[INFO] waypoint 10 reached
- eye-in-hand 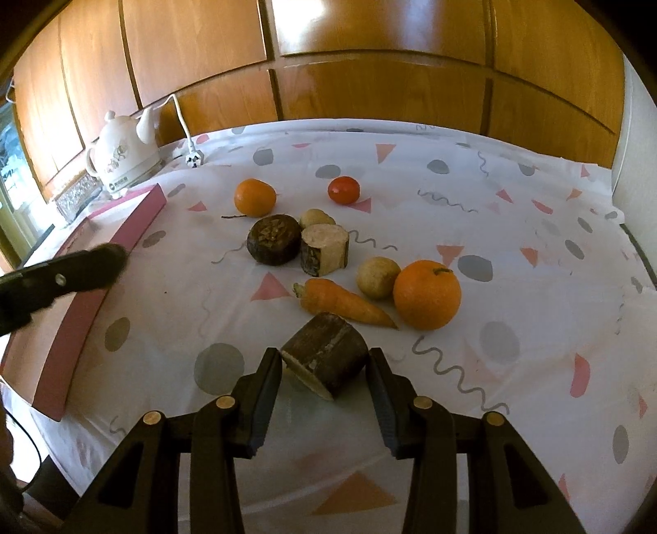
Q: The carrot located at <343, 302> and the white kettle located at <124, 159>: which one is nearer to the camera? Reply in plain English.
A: The carrot sits closer.
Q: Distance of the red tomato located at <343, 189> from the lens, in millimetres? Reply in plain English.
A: 222 mm from the camera.
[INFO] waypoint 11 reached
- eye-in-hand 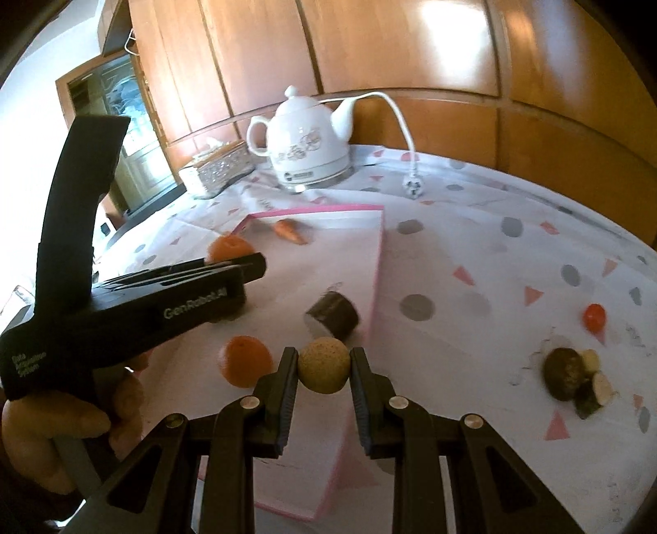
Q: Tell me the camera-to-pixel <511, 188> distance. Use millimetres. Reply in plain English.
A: 315 mm, roughly.
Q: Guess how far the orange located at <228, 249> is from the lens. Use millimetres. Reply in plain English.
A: That's 173 mm.
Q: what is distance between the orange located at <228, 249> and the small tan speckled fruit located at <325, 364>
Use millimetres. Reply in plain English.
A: It comes to 115 mm.
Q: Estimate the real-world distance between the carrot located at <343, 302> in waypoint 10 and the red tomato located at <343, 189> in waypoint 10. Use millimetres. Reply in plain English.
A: Approximately 129 mm.
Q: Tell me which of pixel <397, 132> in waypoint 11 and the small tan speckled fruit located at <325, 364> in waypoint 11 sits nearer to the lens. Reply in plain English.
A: I'd say the small tan speckled fruit located at <325, 364> in waypoint 11.
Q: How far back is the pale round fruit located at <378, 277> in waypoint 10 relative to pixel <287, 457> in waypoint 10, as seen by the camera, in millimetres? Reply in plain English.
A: About 48 mm further away.
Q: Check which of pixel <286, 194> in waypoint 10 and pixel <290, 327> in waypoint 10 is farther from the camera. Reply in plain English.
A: That's pixel <286, 194> in waypoint 10.
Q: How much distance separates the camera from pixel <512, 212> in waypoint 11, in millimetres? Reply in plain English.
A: I'd say 277 mm.
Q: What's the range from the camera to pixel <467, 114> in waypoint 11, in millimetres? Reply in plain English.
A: About 304 mm.
